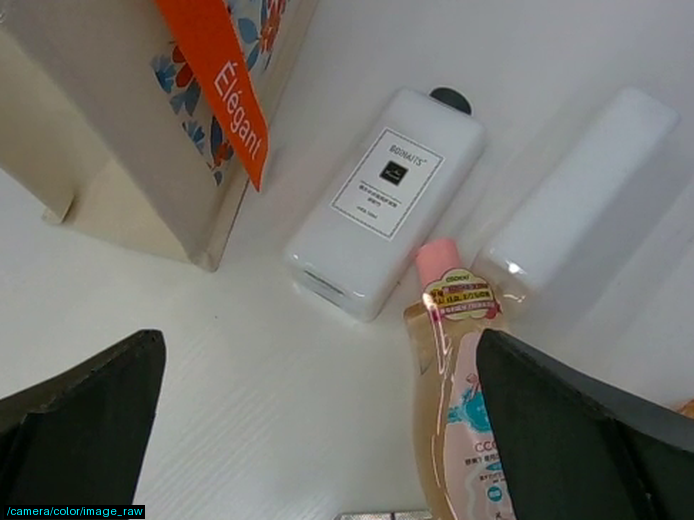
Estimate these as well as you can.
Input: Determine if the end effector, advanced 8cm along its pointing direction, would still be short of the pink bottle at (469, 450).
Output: nope
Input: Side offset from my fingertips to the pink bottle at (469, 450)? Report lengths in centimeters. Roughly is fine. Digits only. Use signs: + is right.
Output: 8
